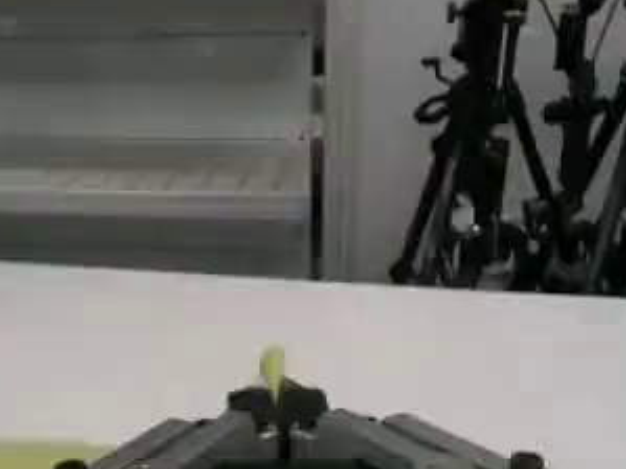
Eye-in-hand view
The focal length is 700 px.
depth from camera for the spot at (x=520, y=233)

~44.7 in

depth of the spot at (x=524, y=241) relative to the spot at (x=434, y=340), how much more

~26.8 in

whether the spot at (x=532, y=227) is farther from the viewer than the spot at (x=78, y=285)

yep

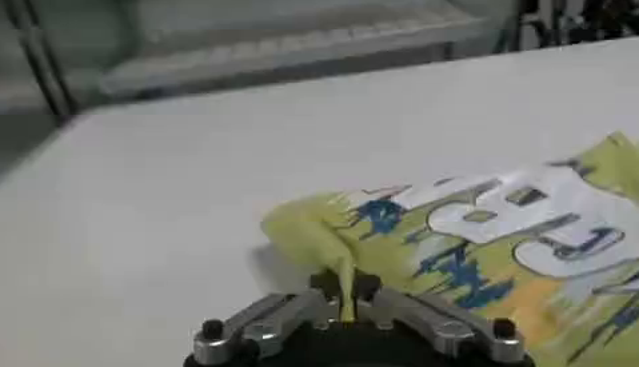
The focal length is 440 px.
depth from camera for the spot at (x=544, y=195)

~11.0 in

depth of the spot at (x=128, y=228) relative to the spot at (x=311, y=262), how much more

~3.7 in

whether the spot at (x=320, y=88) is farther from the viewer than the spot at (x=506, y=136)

yep

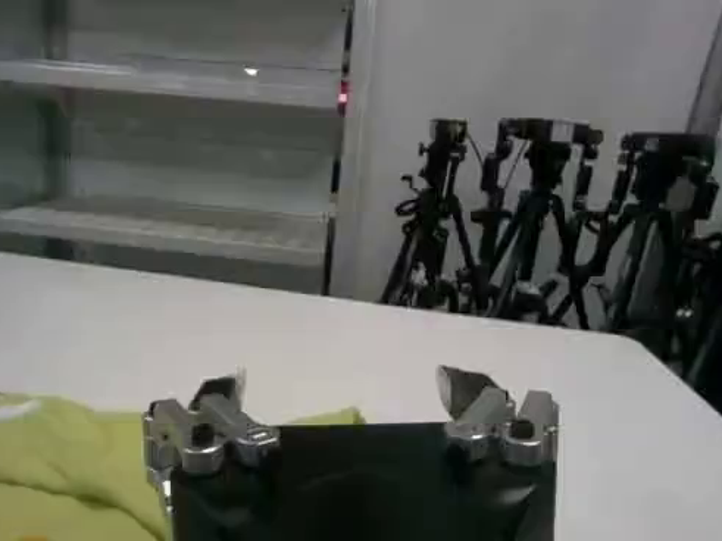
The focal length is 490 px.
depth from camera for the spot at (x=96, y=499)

~11.3 in

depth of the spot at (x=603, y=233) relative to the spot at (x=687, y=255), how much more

~9.1 in

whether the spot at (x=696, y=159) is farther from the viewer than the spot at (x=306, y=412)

yep

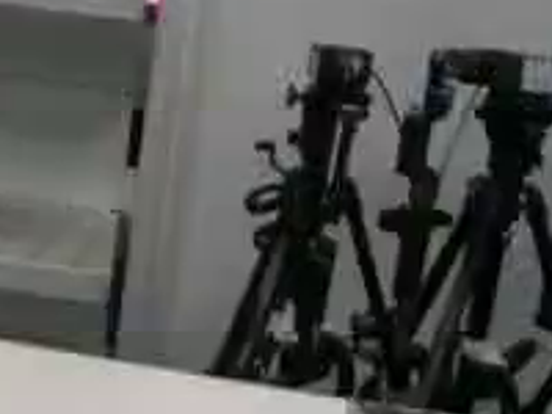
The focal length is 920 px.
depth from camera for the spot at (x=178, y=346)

~67.5 in

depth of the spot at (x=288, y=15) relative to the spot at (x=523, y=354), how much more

~9.2 in

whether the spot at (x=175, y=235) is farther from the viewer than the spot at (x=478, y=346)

yep

